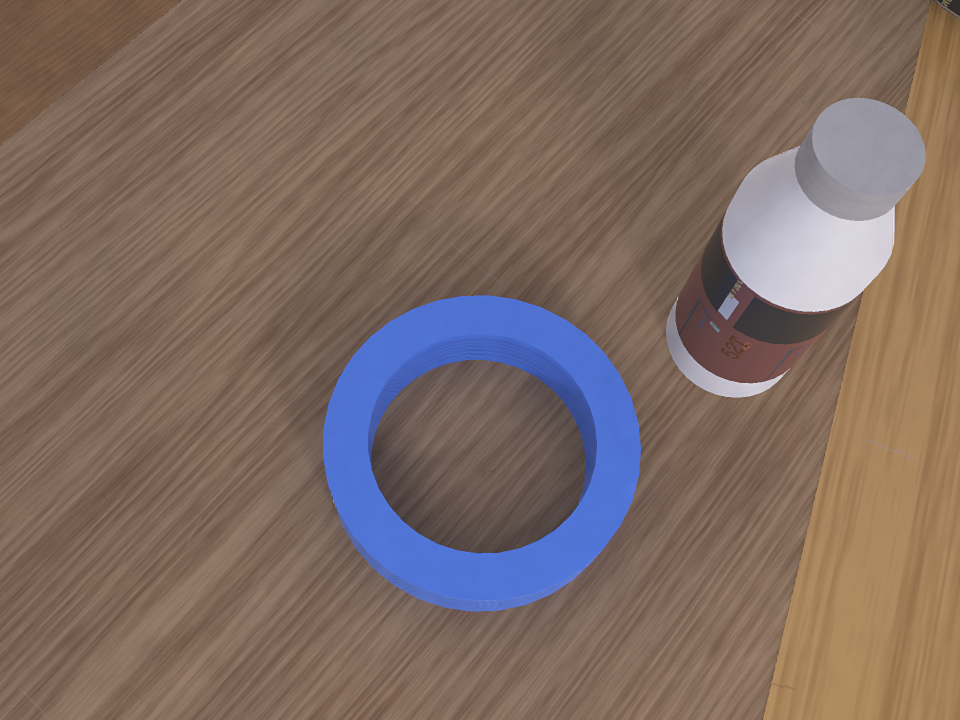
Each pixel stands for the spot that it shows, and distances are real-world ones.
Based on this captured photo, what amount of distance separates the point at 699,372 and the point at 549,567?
9.4 cm

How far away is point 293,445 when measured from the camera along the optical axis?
13.85 inches

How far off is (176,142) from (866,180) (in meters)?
0.262

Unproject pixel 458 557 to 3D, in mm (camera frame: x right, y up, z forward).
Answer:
(-7, -62, 316)

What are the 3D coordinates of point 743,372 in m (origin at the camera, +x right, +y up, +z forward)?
(0.091, -0.004, 0.346)

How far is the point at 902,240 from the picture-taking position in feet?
1.305

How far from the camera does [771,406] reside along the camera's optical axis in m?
0.368

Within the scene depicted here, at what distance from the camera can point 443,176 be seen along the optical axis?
397 millimetres

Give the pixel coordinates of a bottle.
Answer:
(795, 248)

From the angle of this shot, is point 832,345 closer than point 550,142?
Yes

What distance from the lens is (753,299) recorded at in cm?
30.4

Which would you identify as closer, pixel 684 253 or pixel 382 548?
pixel 382 548

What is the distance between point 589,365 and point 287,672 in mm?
142

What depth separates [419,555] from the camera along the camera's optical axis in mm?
316

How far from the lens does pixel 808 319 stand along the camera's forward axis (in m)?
0.304

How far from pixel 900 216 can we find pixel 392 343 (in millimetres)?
214

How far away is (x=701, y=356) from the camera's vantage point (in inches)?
13.82

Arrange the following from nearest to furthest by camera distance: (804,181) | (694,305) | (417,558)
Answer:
(804,181) < (417,558) < (694,305)
